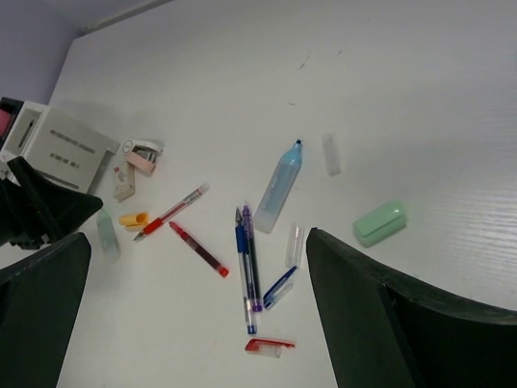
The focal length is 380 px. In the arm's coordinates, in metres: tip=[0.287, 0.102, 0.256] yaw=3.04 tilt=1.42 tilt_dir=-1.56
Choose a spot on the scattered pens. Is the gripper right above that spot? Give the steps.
Scattered pens: at (244, 264)
Spot straight below the gripper: (375, 322)
Error right in the picture ≈ -0.117 m
Error up in the picture ≈ 0.072 m
Picture right, in the arm's axes = (cos(yaw), sin(yaw)) = (cos(3.04), sin(3.04)) = (-0.995, 0.101)
Picture up, in the arm's axes = (-sin(yaw), cos(yaw)) = (-0.101, -0.995)
Move = error right × picture right + error up × picture up = -0.117 × (-0.995, 0.101) + 0.072 × (-0.101, -0.995) = (0.109, -0.083) m
New position = tip + move = (0.287, 0.102) + (0.109, -0.083) = (0.396, 0.019) m
Distance to move = √(0.109² + (-0.083)²) = 0.137 m
Lined up (within 0.02 m)? 0.137 ≥ 0.02, so no
